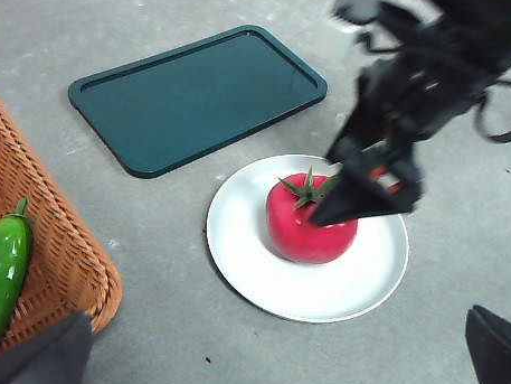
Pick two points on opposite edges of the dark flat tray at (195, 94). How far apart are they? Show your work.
Physical size ~ 26.8 cm
Edge pixels: (98, 134), (307, 64)
Size in the image = sqrt((307 - 98)**2 + (134 - 64)**2) = 220 px
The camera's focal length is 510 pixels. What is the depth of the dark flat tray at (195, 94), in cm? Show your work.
Depth = focal length * physical size / size in the image = 510 * 26.8 / 220 = 62.1 cm
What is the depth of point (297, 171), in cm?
52.3
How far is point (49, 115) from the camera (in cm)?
53.8
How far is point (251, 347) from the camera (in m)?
0.407
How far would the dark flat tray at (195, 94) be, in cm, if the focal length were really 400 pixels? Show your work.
Depth = focal length * physical size / size in the image = 400 * 26.8 / 220 = 48.7 cm
